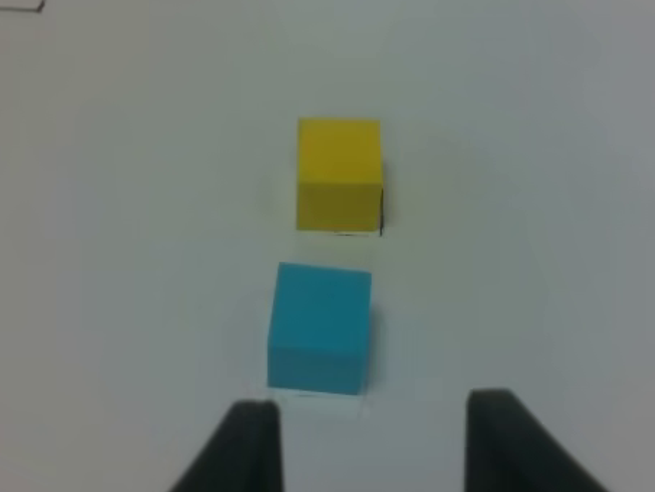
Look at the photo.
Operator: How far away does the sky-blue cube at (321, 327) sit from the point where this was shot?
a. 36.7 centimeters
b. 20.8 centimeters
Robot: a.
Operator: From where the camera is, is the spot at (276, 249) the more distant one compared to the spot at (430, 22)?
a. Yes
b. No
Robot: b.
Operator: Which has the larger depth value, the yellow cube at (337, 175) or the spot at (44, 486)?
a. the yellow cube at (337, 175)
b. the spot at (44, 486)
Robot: a.
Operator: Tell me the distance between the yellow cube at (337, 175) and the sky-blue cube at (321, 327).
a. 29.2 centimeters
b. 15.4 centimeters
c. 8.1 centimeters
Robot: c.
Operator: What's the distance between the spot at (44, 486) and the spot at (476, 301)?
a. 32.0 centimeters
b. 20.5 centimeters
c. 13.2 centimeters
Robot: b.
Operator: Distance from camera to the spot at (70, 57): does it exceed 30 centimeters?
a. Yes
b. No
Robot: a.
